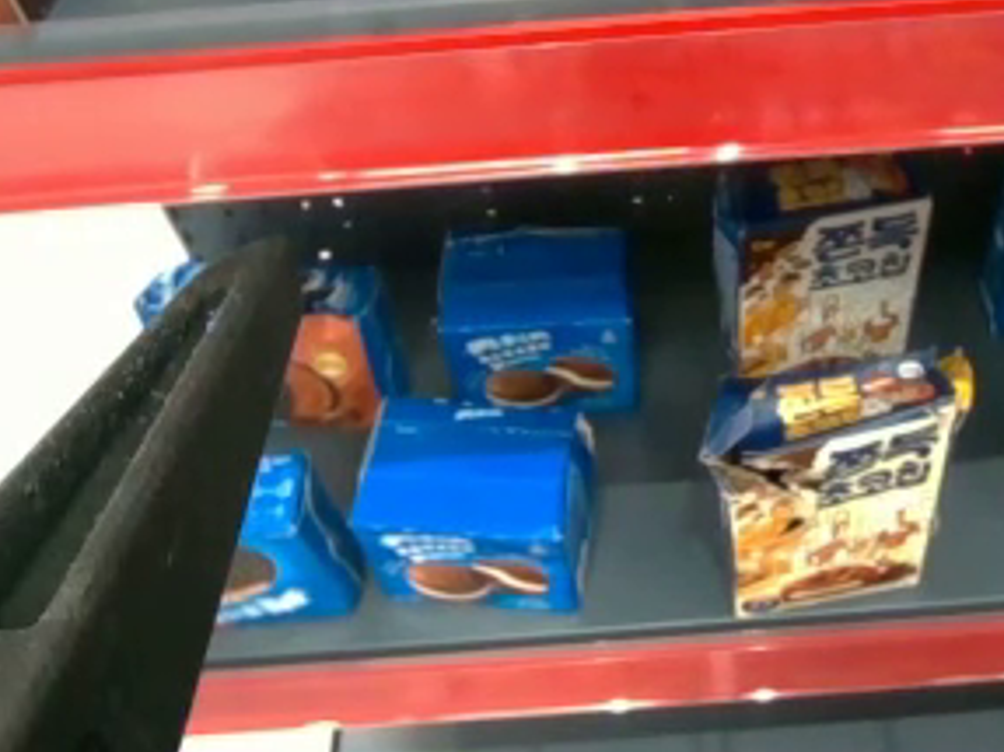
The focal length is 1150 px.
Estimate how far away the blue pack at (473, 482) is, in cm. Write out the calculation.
Real size ≈ 10.2 cm
Edge pixels: (464, 600), (480, 408)
Size in the image = √((480 - 464)² + (600 - 408)²) = 193 px
Distance = focal length × real size / size in the image = 1150 × 10.2 / 193 = 60.8 cm
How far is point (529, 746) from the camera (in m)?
0.973
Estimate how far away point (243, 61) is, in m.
0.283
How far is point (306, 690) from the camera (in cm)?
60.5
